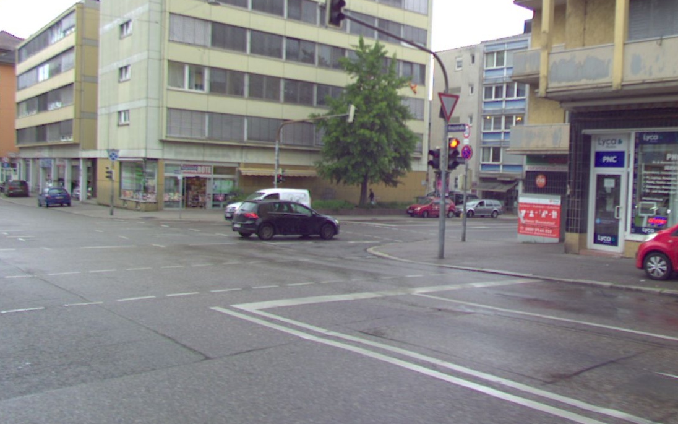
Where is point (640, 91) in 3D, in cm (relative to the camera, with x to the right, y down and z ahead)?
(705, -273, 1360)

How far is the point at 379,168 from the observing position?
42.3 metres

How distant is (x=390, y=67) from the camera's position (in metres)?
44.3

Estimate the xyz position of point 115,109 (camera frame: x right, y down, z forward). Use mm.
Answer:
(-15676, -7170, 46205)

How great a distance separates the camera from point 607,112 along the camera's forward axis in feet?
50.0

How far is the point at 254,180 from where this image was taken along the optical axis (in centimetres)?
4550

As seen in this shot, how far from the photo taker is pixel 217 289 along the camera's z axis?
1036 cm

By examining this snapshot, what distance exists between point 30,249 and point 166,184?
81.4ft

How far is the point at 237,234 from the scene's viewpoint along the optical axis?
2210 cm

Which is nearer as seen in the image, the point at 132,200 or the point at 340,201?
the point at 132,200

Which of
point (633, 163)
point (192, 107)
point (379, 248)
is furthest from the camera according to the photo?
point (192, 107)

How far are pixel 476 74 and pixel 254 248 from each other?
41.7m

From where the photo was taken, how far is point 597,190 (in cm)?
1605

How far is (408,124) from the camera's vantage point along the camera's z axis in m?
52.8

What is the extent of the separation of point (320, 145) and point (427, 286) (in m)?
37.6

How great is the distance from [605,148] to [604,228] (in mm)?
2270

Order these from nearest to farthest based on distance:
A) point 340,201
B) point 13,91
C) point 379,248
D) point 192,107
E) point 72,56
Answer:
point 379,248 < point 192,107 < point 340,201 < point 72,56 < point 13,91

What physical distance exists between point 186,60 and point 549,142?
89.5 feet

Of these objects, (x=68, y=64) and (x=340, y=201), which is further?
(x=68, y=64)

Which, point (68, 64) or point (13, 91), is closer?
point (68, 64)

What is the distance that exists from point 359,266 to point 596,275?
17.2ft

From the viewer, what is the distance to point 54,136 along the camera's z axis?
201 feet

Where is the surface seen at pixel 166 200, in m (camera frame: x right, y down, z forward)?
(-11.11, -0.78, 42.28)
